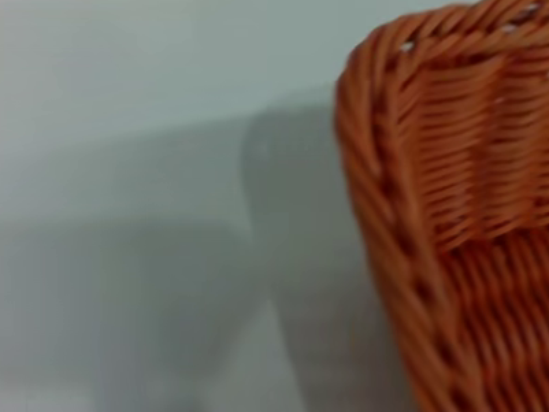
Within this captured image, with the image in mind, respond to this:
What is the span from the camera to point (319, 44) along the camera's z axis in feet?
1.054

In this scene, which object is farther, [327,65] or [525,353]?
[327,65]

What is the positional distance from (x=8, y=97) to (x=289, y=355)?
0.432 feet

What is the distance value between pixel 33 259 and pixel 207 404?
0.238 feet

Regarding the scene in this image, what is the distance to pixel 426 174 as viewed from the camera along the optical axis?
0.811ft

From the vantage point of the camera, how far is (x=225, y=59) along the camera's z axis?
0.312m

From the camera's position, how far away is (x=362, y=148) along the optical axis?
193mm

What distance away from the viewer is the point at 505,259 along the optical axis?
275 millimetres

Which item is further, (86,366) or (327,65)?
(327,65)

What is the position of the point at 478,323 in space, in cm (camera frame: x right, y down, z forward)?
(6.4, 3.7, 26.4)

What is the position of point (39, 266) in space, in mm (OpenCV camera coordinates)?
(-75, 19, 264)

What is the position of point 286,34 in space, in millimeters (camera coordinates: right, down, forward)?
(5, -65, 321)

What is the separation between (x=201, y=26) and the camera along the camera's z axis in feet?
1.039

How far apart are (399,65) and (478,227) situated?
0.088 meters

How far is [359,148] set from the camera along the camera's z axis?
194mm

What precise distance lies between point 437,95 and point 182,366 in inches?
4.40

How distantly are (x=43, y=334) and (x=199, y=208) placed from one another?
2.58 inches

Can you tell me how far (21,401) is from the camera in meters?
0.245

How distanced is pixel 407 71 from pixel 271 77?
0.368ft

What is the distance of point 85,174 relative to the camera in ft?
0.923
